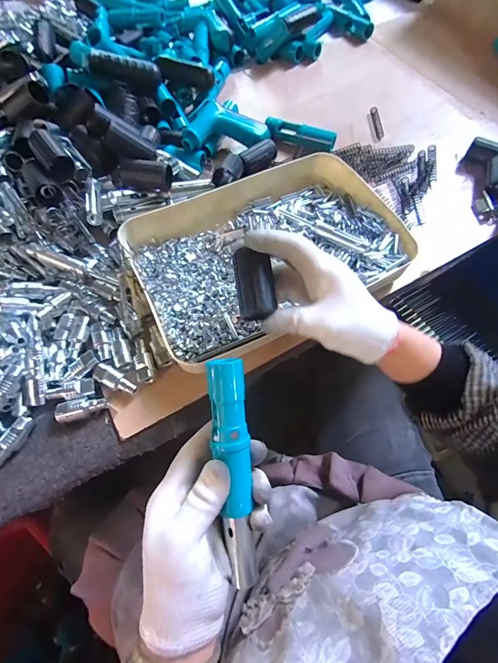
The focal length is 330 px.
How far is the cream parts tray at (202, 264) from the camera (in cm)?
43.0
